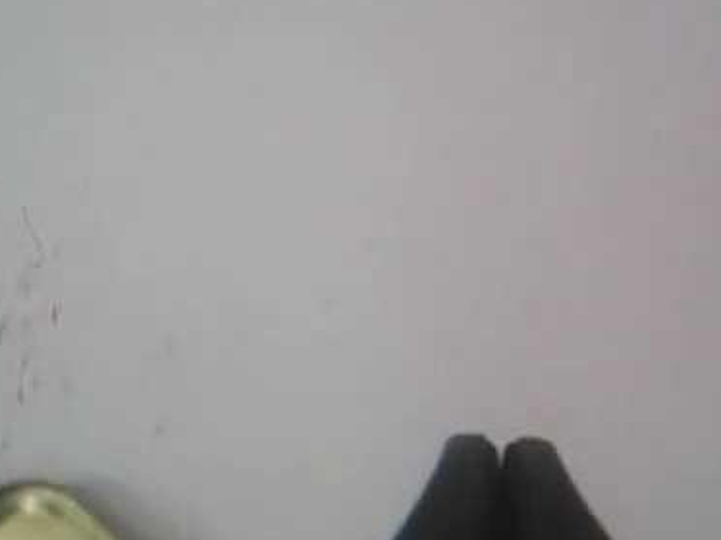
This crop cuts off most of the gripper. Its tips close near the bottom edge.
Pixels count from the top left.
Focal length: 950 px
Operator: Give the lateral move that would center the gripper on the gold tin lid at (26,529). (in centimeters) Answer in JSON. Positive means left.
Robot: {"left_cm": 17.2}
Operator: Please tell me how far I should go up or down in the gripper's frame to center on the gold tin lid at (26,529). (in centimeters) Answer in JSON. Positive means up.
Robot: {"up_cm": -14.6}
